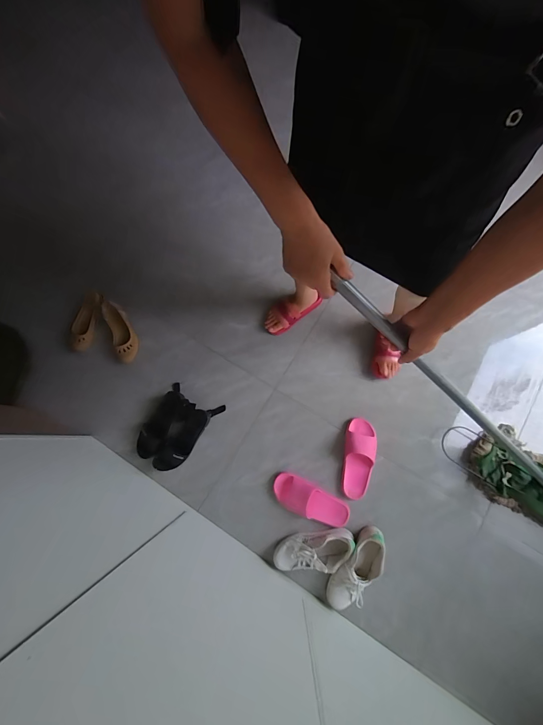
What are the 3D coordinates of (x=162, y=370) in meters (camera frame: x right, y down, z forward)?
(-0.397, 0.030, 1.097)

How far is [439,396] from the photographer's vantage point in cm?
104.7

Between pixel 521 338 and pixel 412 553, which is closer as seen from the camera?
pixel 412 553

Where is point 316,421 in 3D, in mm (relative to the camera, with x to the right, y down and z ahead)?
(158, 208, 1059)

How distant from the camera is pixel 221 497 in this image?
100.3 cm

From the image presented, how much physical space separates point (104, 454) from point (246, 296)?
28.37 inches

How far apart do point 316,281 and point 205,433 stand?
76.4 centimetres

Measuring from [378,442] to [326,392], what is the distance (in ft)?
0.791

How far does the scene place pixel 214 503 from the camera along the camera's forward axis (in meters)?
0.998

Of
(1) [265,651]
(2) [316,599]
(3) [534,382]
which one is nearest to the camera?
(1) [265,651]

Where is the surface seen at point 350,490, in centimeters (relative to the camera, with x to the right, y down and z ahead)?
(25.6, 41.6, 97.9)

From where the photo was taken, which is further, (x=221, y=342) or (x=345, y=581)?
(x=221, y=342)

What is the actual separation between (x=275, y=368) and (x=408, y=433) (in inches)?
20.03

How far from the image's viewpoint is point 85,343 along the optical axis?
111.8 cm

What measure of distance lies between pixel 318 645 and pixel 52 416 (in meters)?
1.155

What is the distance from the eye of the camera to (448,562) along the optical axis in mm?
962

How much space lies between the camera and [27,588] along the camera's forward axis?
675 mm

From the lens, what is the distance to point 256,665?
801 mm

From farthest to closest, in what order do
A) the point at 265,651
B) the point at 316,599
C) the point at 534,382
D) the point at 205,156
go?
the point at 205,156 → the point at 534,382 → the point at 316,599 → the point at 265,651

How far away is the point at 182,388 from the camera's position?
1.095 metres

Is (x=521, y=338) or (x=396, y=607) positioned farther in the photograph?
(x=521, y=338)

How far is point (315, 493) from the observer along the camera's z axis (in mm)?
958

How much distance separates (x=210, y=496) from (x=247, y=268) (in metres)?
0.842
